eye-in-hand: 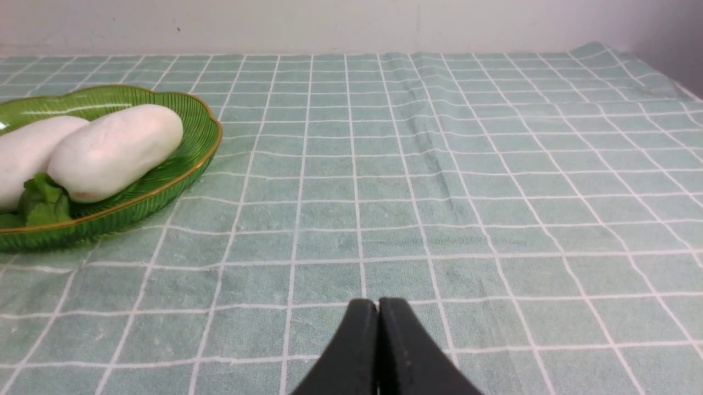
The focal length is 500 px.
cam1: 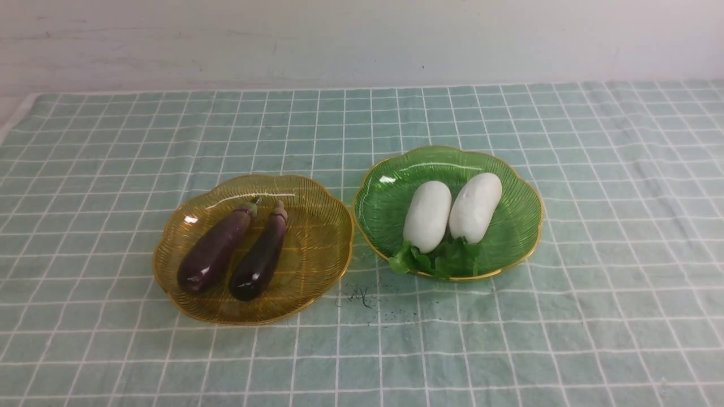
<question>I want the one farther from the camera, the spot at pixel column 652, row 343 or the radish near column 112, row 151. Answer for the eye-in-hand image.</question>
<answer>The radish near column 112, row 151</answer>
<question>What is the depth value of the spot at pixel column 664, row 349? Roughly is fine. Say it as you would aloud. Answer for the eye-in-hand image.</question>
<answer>Twenty-nine centimetres</answer>
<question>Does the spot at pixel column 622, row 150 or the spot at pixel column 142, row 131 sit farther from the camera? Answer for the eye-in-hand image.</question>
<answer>The spot at pixel column 622, row 150</answer>
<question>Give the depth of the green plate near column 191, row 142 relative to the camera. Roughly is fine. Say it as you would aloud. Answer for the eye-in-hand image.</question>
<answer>Forty-seven centimetres</answer>
